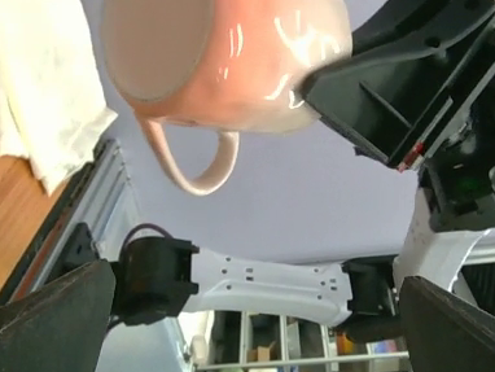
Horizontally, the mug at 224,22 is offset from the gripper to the left.
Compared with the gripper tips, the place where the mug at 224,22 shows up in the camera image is higher.
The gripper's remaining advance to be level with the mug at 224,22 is 4 in.
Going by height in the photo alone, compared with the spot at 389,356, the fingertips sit higher.
